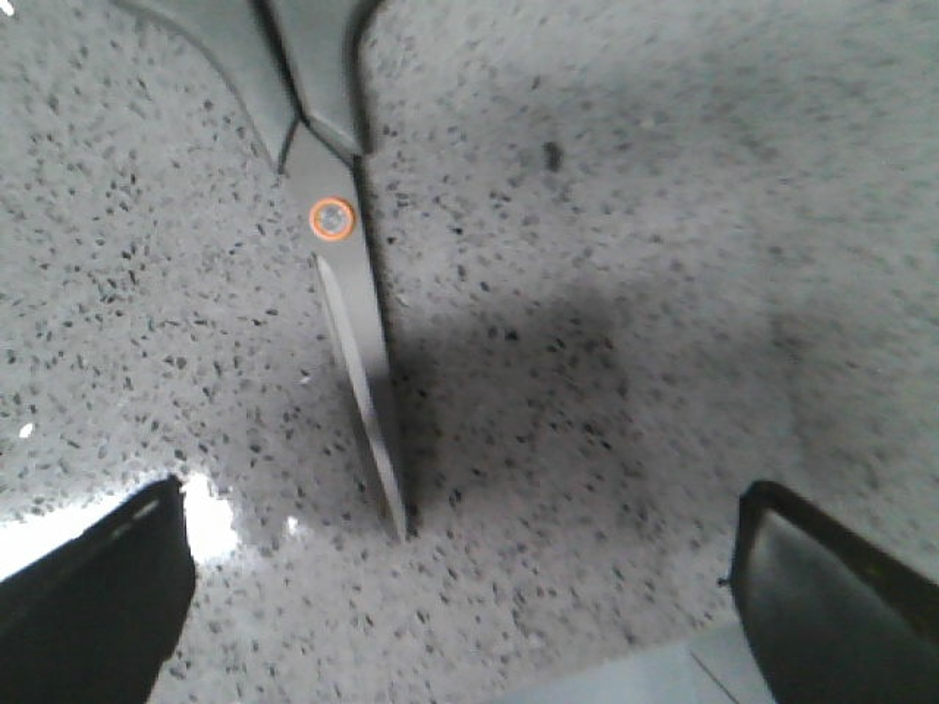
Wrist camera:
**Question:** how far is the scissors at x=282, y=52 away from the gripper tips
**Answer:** 12.9 cm

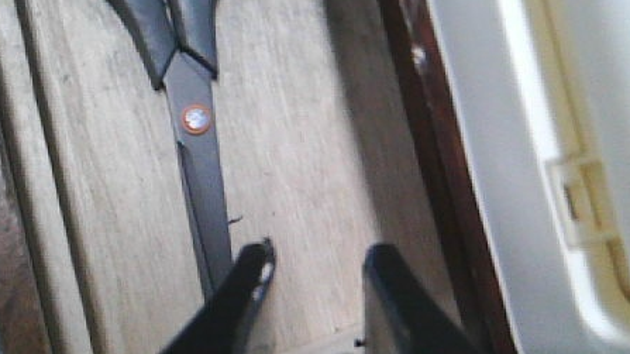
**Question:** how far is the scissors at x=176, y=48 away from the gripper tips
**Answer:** 15.1 cm

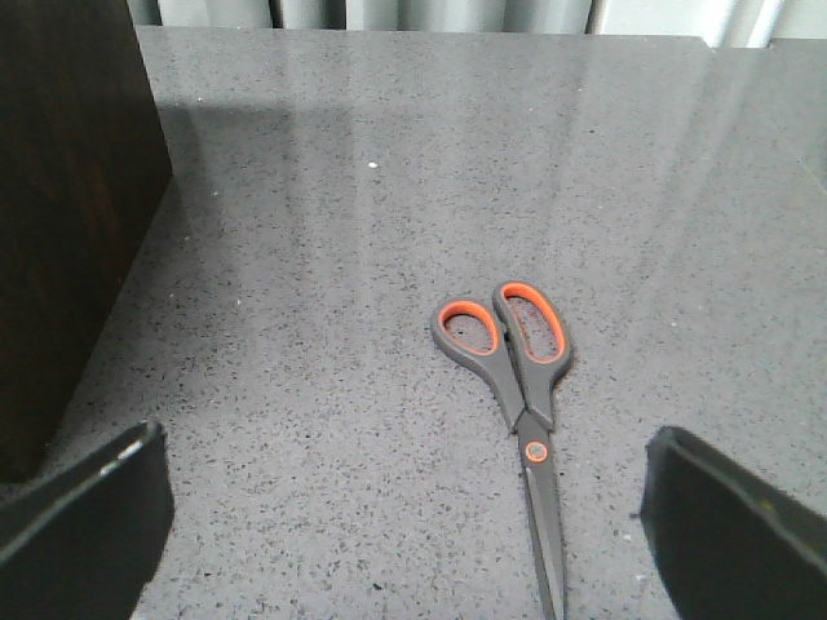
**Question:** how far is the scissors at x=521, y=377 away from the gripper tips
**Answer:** 23.4 cm

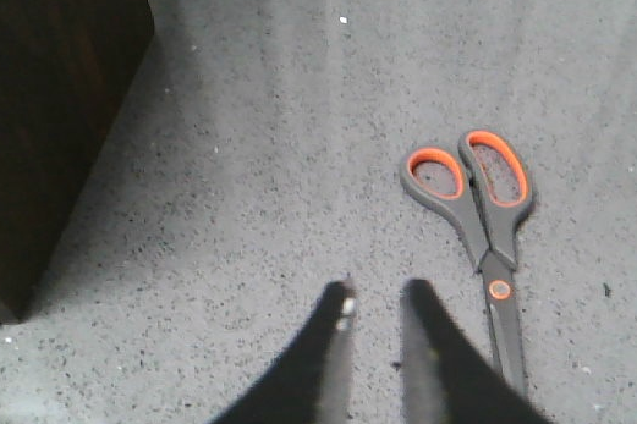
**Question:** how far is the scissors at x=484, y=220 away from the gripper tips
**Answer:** 23.4 cm

